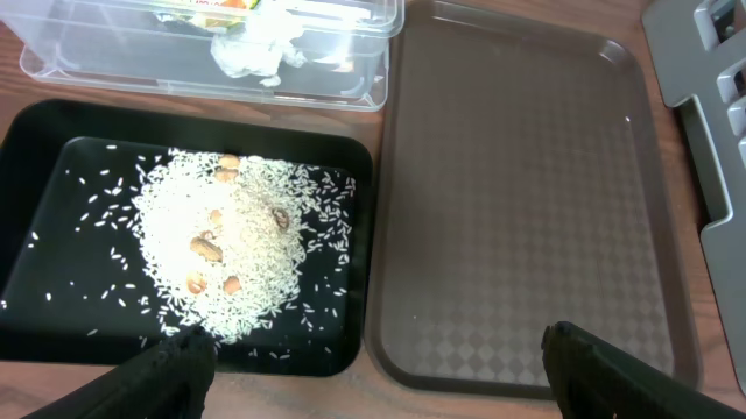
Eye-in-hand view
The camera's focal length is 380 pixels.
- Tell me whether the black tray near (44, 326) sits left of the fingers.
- yes
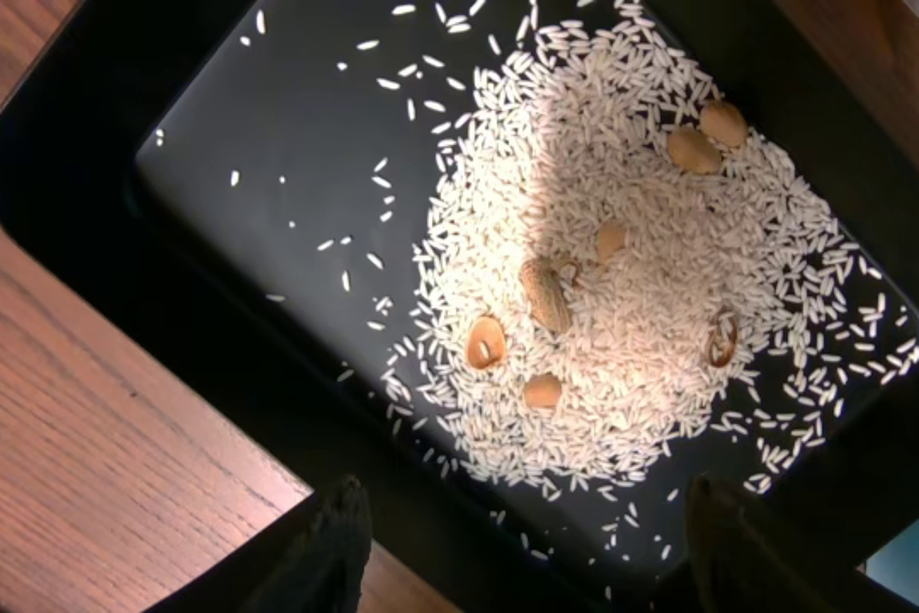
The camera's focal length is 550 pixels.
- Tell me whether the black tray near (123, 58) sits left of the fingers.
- yes
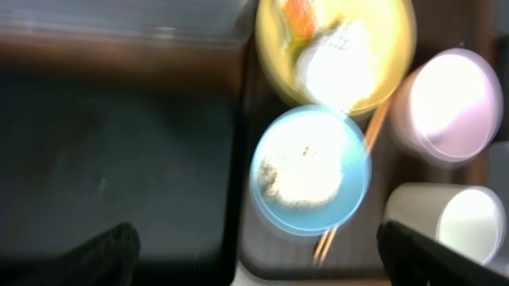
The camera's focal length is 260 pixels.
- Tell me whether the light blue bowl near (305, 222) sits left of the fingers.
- no
